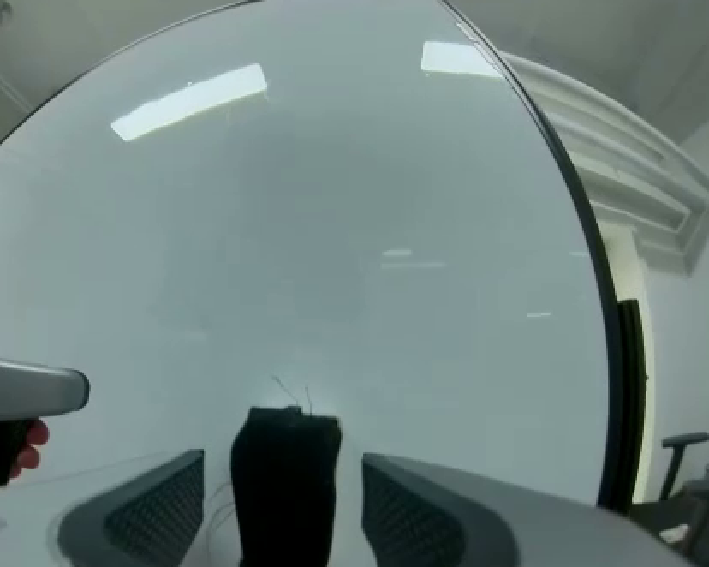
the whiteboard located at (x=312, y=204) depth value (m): 0.204
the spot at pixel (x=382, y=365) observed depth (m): 0.172
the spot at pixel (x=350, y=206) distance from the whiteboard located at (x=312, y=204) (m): 0.029
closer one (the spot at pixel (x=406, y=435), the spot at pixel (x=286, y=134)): spot at pixel (x=406, y=435)
